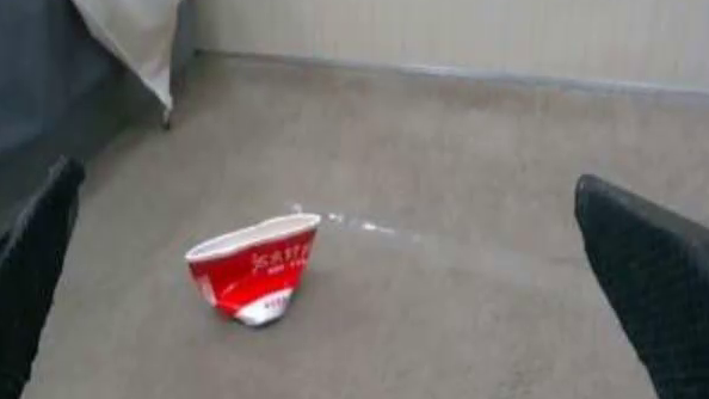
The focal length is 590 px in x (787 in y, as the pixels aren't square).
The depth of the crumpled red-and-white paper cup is 0.685 metres.
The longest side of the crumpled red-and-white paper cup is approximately 0.133 metres.
